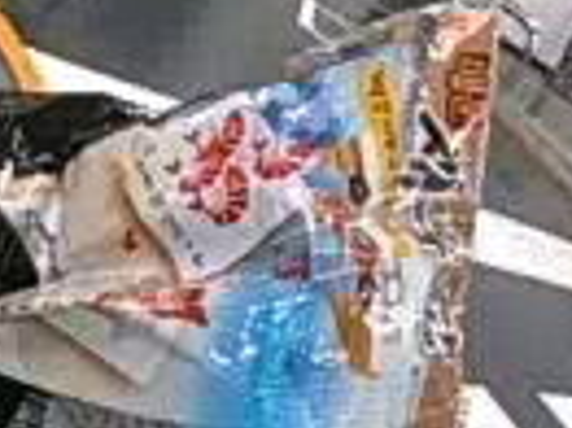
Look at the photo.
So how far away from us is point (294, 32) in this picture, in m?
6.27
Ranking point (543, 421) and point (159, 67) by distance from the camera, which comes out farther?
point (159, 67)
For this image, determine the depth of point (76, 15). (Unit: m)
4.05
If you stretched a string from point (543, 421) straight to point (76, 15), how long would it be, in m?
2.49
Now find how far point (294, 32) is from point (159, 67). (Unit: m)
2.33
